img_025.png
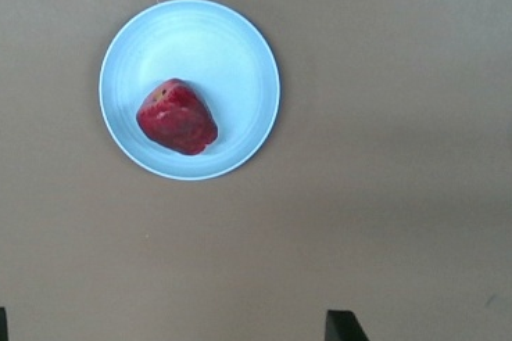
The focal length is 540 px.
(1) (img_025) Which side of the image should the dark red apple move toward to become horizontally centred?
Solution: right
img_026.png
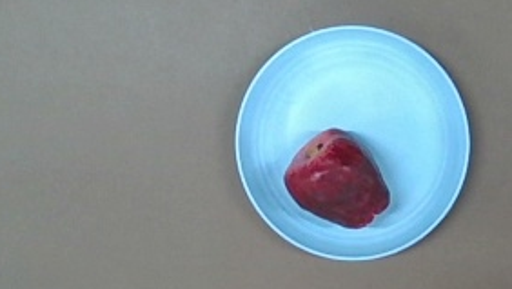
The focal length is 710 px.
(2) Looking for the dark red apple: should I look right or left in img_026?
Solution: right
